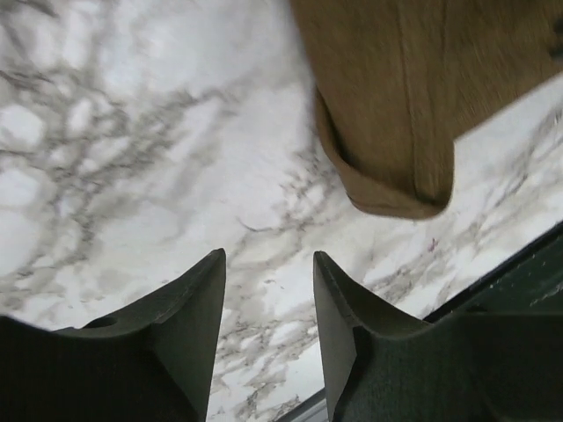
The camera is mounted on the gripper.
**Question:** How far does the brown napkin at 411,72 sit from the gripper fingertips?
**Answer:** 4.7 inches

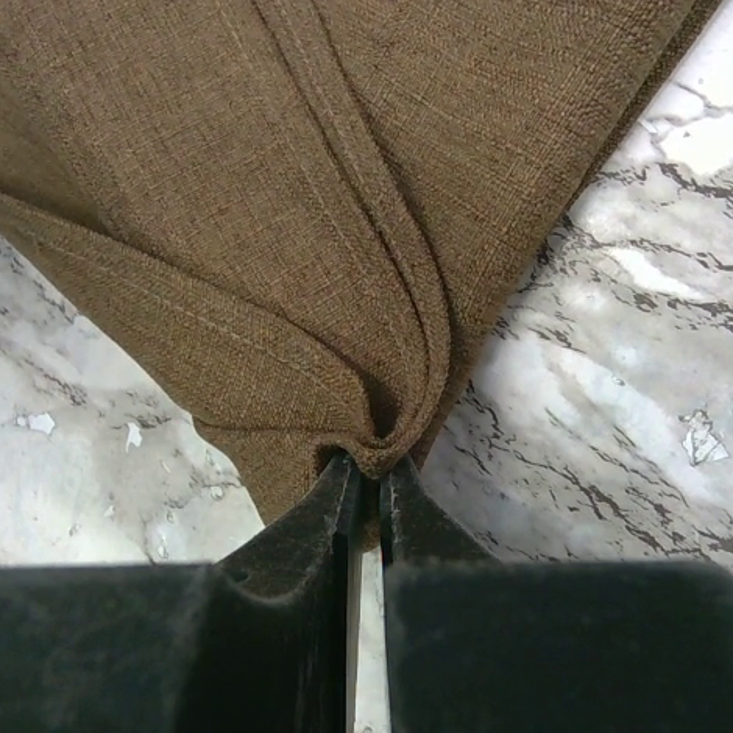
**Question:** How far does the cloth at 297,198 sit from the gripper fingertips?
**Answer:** 2.7 inches

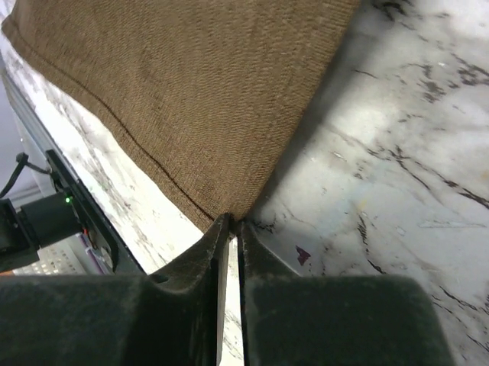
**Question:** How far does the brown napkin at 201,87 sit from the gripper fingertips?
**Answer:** 2.6 inches

